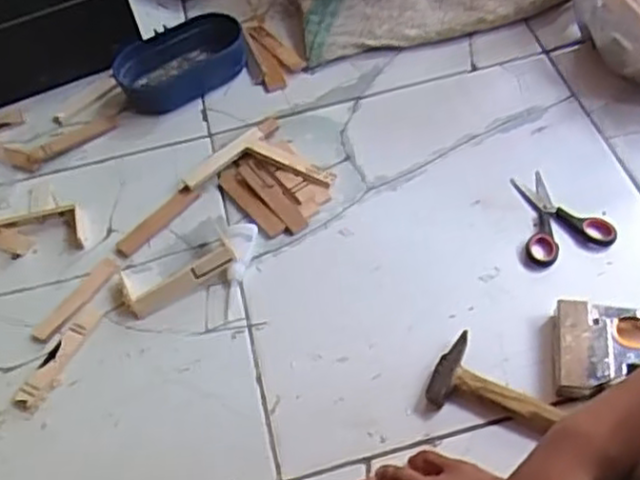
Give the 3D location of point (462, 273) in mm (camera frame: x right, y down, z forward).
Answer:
(132, 31, 673)

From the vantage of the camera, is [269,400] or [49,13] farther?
[49,13]

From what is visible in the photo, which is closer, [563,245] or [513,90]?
[563,245]

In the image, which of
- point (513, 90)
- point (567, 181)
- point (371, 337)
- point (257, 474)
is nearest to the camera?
point (257, 474)

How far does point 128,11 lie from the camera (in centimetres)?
85.7

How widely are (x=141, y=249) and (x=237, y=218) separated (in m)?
0.10

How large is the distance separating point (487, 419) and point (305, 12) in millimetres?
535

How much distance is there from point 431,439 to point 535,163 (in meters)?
0.31

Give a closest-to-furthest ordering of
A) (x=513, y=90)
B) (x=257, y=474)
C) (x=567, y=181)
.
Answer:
(x=257, y=474), (x=567, y=181), (x=513, y=90)

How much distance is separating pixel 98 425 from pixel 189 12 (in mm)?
555

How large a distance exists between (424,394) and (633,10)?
448 mm

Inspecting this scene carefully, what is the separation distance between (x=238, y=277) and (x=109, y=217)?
17.3 cm

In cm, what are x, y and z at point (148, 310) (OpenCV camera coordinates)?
(-15.8, 6.5, 67.9)

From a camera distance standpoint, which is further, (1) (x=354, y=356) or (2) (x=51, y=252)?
(2) (x=51, y=252)

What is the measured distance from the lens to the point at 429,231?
0.71 metres

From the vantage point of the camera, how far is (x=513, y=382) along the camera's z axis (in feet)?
2.00

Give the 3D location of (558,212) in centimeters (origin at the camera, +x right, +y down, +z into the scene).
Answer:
(23.0, -2.6, 69.4)

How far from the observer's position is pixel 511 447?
570 millimetres

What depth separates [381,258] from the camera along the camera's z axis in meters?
0.70

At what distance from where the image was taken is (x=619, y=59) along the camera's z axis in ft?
2.47

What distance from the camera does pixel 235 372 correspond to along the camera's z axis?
25.36 inches

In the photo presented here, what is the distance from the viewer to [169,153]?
808 millimetres

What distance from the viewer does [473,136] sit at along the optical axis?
0.77 metres
